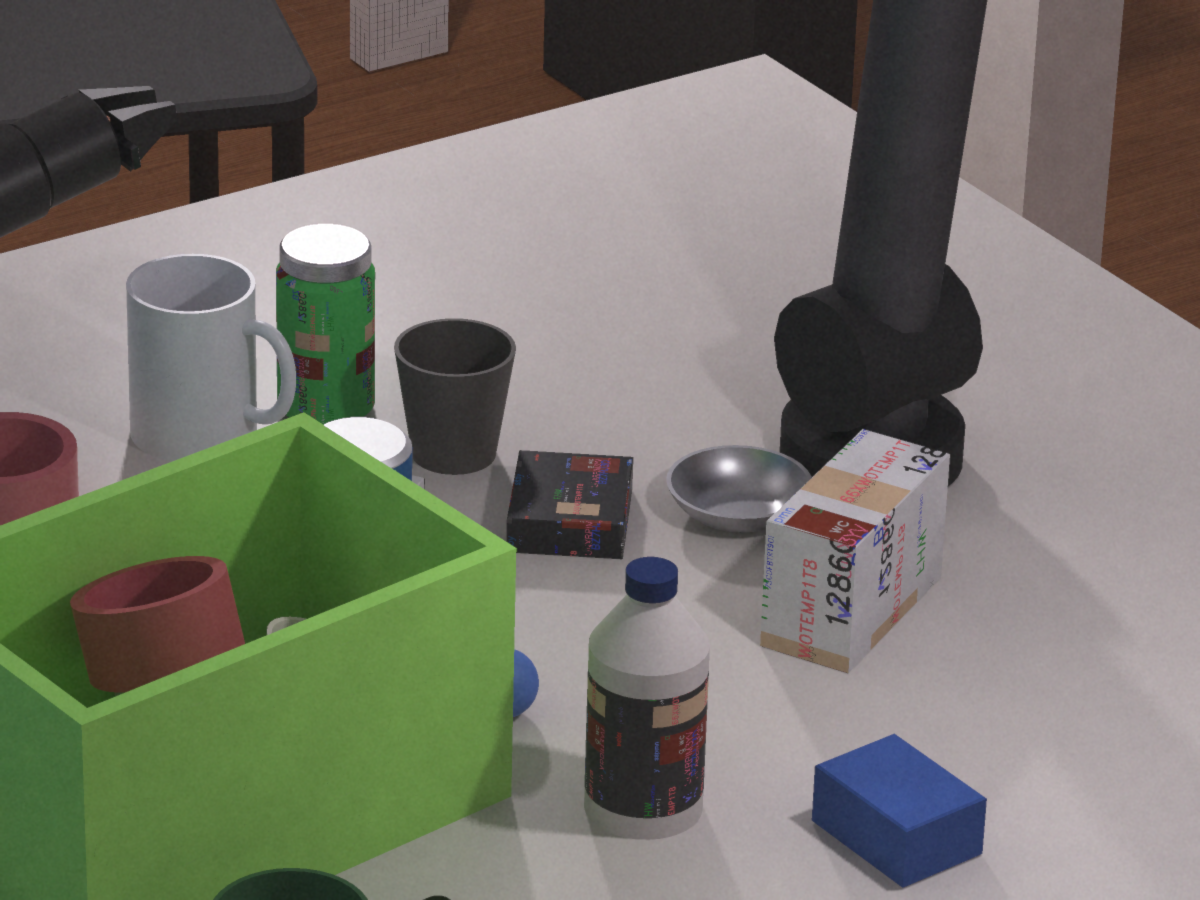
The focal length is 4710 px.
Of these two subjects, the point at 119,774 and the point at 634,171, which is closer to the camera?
the point at 119,774

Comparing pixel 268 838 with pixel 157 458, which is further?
pixel 157 458

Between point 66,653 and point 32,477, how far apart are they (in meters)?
0.259

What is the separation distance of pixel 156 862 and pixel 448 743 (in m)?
0.206

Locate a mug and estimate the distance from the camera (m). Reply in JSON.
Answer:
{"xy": [197, 355], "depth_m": 3.061}

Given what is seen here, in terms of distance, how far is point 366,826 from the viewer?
269.5 centimetres

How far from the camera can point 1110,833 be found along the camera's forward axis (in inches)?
108.31

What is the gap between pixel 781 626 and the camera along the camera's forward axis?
290.4 centimetres

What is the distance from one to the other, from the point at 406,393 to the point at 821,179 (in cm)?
53.1

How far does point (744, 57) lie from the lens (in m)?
4.798

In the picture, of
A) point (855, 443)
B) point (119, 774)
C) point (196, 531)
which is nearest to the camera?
point (119, 774)

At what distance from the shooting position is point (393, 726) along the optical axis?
267.6 centimetres

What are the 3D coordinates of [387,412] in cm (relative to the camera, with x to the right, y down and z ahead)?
(-14.3, -2.5, 316.5)

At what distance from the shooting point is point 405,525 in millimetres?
2744

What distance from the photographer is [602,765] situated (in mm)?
2720

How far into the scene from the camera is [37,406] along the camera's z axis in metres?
3.160

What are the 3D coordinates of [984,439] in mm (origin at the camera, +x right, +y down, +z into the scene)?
(257, -7, 3154)

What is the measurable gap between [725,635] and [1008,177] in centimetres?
136.7
